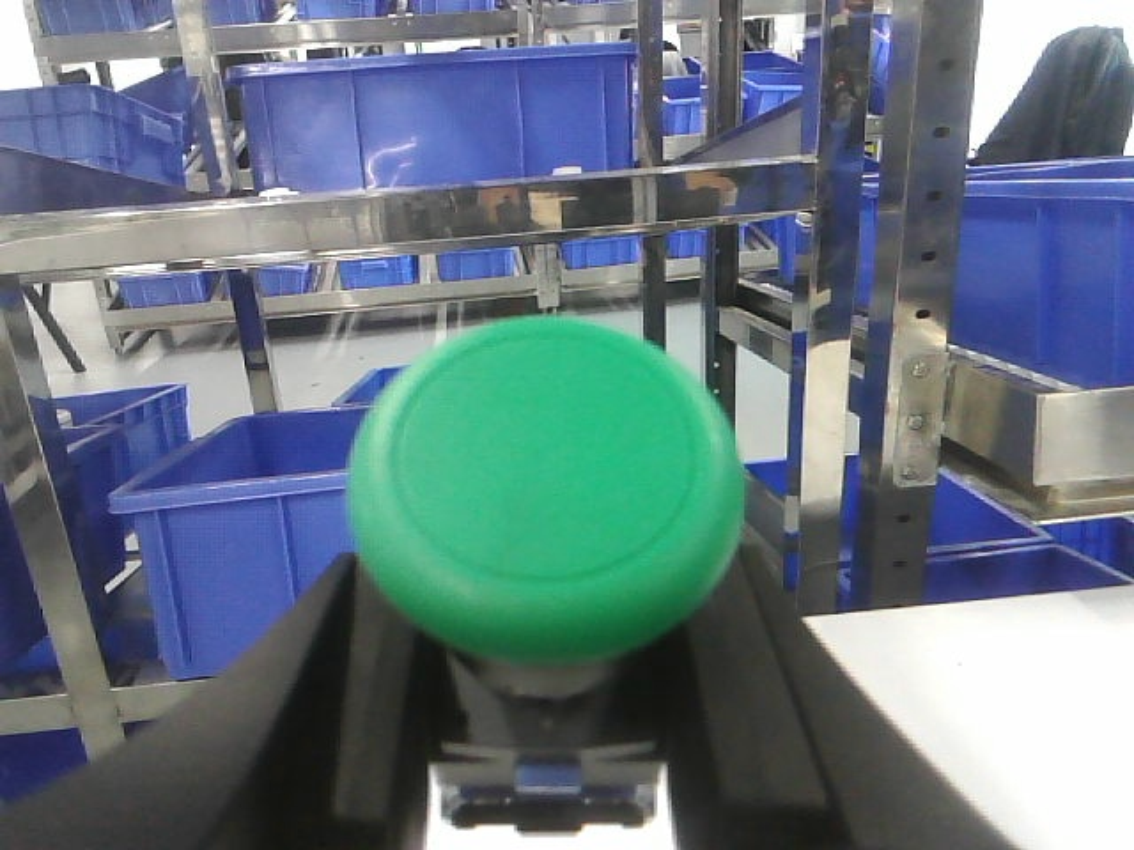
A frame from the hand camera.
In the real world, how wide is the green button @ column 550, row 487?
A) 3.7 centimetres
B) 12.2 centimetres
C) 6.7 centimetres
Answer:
A
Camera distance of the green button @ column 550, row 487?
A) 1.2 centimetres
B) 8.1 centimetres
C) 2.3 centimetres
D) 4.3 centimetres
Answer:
B
